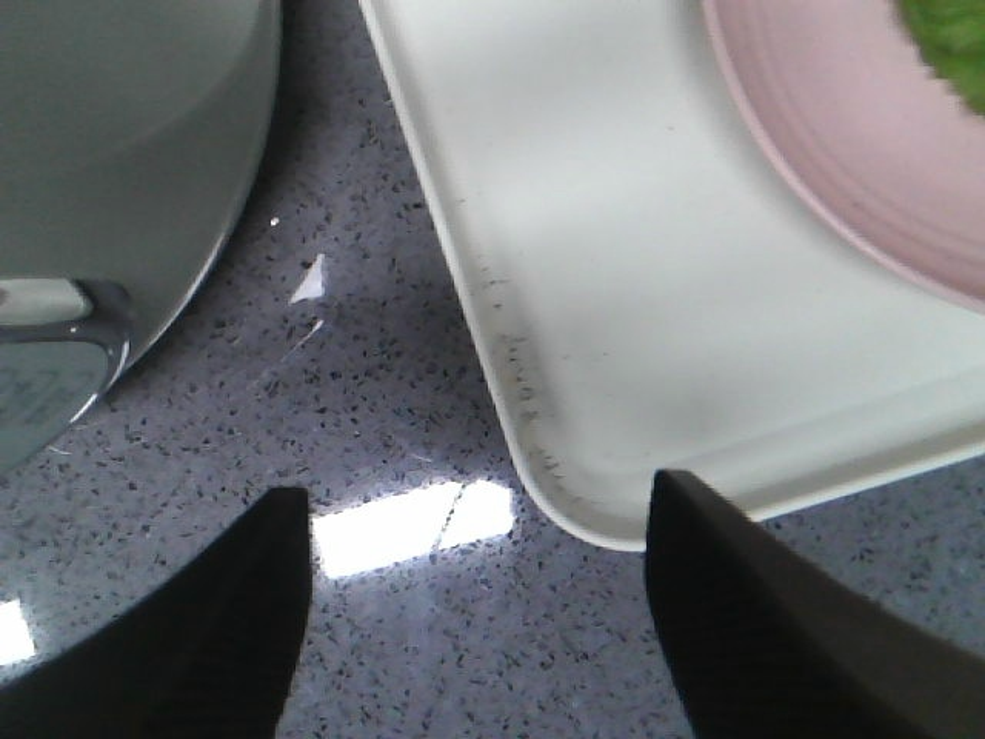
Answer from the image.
Input: How far in the gripper's pointing direction does the tray lie beyond the fingertips?
Output: Approx. 4.1 inches.
Input: how far sideways is the tray from the tool tip
Output: Right 2.3 inches.
